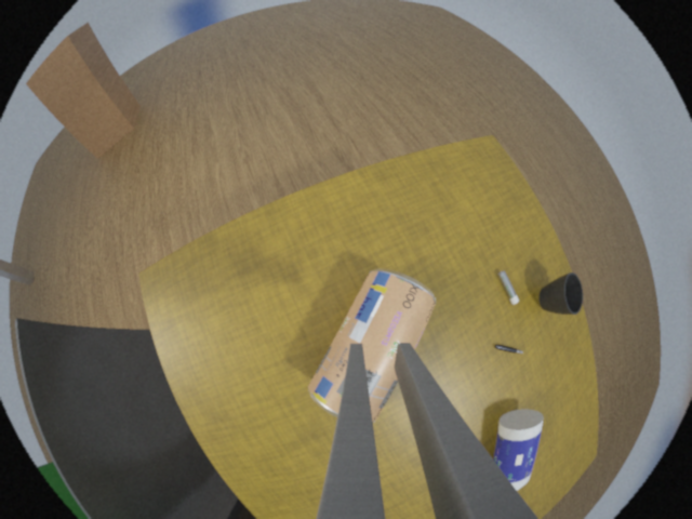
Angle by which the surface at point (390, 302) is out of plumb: 72 degrees
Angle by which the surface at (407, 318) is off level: 11 degrees
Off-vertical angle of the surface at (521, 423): 0 degrees
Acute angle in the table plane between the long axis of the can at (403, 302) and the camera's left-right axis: 62 degrees
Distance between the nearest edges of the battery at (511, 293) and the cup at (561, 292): 50 millimetres
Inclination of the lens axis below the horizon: 75 degrees
